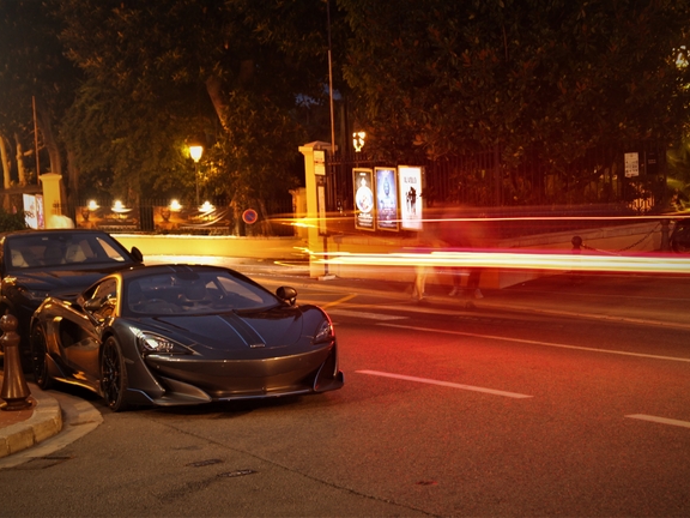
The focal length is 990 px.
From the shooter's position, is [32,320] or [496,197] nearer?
[32,320]

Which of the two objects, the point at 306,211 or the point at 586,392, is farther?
the point at 306,211

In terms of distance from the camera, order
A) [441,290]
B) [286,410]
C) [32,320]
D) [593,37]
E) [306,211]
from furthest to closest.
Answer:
1. [306,211]
2. [593,37]
3. [441,290]
4. [32,320]
5. [286,410]

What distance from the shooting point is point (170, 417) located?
8.83 m

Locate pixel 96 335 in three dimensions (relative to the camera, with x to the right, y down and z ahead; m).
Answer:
(-2.40, 0.73, 9.50)

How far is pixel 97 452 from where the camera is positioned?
7.61 meters

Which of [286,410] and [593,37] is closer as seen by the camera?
[286,410]

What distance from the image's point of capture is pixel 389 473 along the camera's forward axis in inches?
260

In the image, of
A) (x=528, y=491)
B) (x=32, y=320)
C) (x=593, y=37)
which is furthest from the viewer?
(x=593, y=37)

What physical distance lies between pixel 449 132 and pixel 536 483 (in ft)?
64.2

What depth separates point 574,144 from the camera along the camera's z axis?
24.8m

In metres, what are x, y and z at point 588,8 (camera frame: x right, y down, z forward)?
(5.90, -6.05, 23.97)

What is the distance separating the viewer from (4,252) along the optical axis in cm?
1306

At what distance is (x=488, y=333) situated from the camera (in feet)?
45.6

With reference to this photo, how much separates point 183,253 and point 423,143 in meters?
15.4

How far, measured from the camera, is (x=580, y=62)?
24.8 metres

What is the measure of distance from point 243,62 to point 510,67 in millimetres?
16034

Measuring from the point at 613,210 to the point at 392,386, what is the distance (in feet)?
57.7

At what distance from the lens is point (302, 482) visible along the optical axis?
21.2ft

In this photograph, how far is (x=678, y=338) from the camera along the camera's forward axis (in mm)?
13265

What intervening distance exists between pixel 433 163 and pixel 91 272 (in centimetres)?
1443

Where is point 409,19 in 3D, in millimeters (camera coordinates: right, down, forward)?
(1639, -6113, 25296)

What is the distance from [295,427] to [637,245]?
20389 mm
